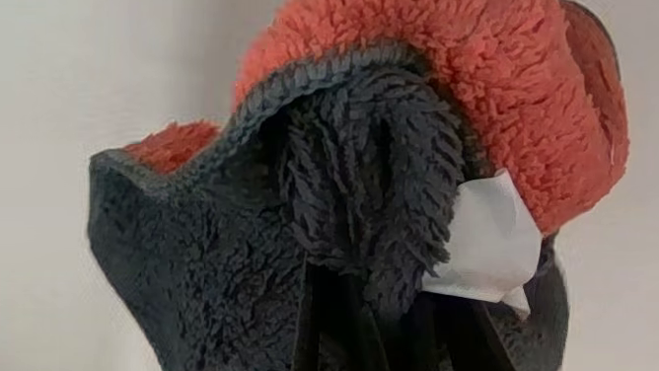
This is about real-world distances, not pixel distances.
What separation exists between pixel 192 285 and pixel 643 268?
0.748 ft

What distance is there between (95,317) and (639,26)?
1.012 feet

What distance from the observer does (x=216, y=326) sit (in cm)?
13.2

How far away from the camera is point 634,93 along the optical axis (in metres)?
0.281

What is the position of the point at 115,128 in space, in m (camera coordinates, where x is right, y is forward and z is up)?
(-0.109, 0.327, 0.028)

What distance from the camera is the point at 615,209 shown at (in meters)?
0.284

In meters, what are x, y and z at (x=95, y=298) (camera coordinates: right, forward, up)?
(-0.131, 0.350, -0.063)

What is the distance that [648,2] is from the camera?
279 millimetres

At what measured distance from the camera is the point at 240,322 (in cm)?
12.7

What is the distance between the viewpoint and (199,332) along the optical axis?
0.443 feet

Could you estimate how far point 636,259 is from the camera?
28.4cm

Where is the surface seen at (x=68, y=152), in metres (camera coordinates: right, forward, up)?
(-0.140, 0.343, 0.017)

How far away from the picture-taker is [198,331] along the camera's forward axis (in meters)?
0.135

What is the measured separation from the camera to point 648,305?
28.4 cm
